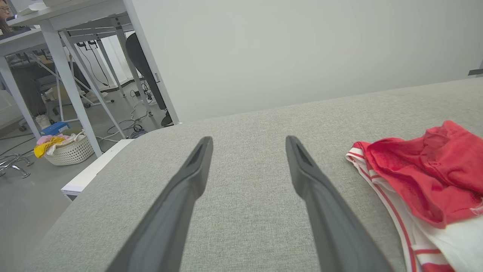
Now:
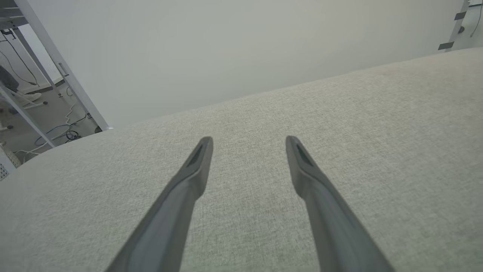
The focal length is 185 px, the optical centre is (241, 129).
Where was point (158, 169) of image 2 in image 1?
[239, 142]
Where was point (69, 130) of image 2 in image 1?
[135, 124]
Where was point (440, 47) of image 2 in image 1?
[469, 73]
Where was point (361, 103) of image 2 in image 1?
[371, 114]
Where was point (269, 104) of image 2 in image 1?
[307, 111]
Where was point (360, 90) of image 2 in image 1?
[375, 105]
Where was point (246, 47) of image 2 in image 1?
[290, 68]
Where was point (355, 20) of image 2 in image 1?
[385, 49]
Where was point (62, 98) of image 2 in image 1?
[125, 98]
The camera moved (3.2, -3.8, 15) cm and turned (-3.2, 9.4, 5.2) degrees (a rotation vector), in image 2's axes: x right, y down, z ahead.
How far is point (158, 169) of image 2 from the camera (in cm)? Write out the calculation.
In image 1: (239, 142)
Lens distortion: small
Without the rotation = (239, 142) rotated by (3.2, -9.4, -5.2) degrees = (209, 133)
Shift in x = 209 − 158 = 51 px
Pixels from centre = 209 − 241 = -32 px
Depth = (focal length × move right − pixels from centre × move ahead) ÷ shift = (185 × 3.2 − (-32) × 15) ÷ 51 = (592 − (-480)) ÷ 51 = 1072 ÷ 51 = 21.0 cm
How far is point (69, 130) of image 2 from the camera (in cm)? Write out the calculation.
In image 1: (135, 124)
Lens distortion: too large to triangulate
Depth by eye ≈ 116.2 cm
